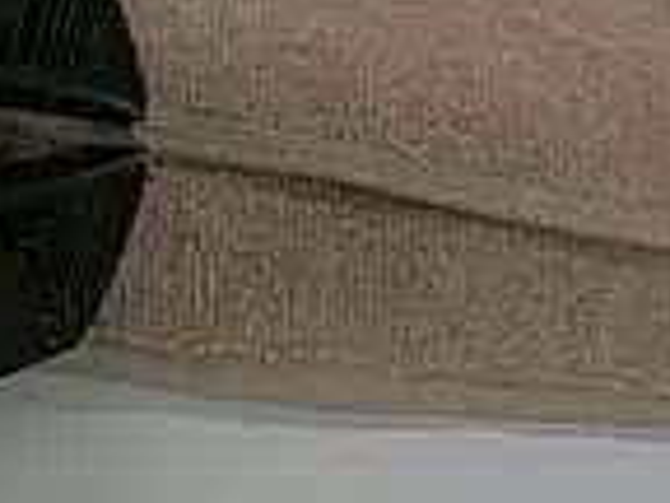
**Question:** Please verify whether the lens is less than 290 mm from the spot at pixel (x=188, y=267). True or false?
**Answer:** True

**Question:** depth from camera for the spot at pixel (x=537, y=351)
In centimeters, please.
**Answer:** Approx. 23.0 cm

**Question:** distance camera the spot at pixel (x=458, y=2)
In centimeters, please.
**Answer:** Approx. 24.3 cm

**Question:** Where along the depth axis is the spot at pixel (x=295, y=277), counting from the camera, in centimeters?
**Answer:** Approx. 21.4 cm

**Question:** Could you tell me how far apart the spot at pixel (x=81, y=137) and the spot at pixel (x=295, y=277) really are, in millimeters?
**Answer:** Approx. 50 mm

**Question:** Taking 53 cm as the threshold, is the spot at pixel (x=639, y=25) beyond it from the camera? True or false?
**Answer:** False

